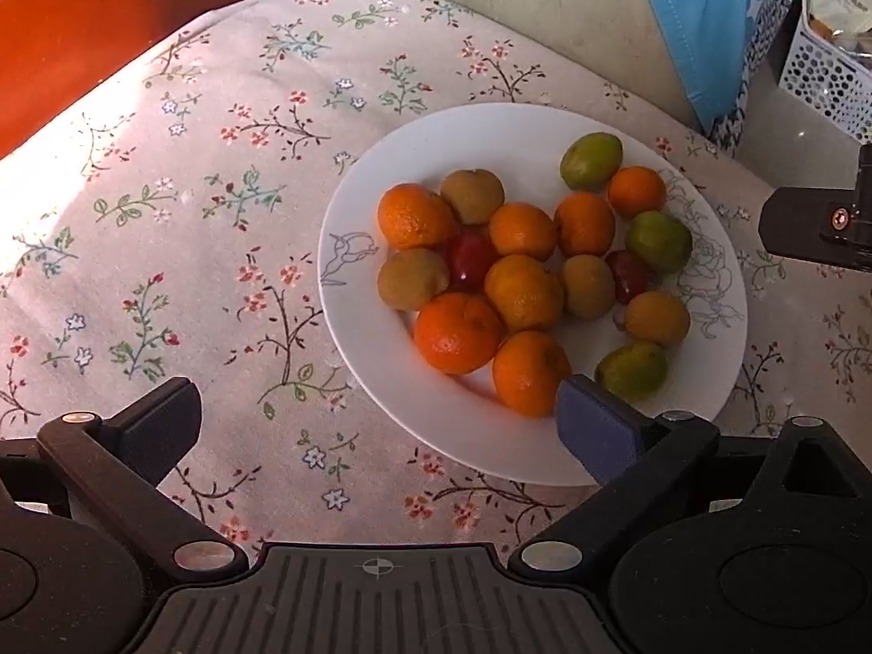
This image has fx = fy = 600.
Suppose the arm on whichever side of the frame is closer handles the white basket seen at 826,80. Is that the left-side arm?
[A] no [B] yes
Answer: [A]
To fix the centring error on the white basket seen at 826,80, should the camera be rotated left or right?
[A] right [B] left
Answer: [A]
